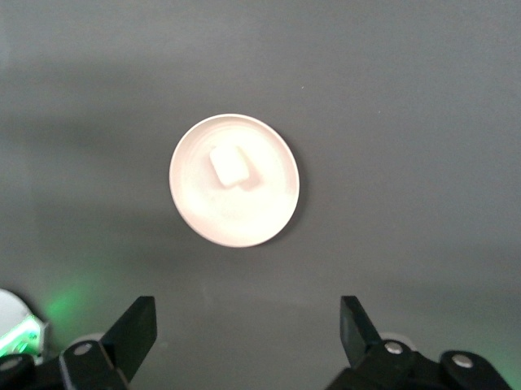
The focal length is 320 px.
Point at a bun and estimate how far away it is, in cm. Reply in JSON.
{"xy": [229, 165], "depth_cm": 43.1}
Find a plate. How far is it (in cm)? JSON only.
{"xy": [253, 220], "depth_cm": 47.7}
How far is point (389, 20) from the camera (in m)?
0.394
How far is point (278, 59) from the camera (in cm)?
43.1
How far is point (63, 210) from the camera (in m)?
0.559
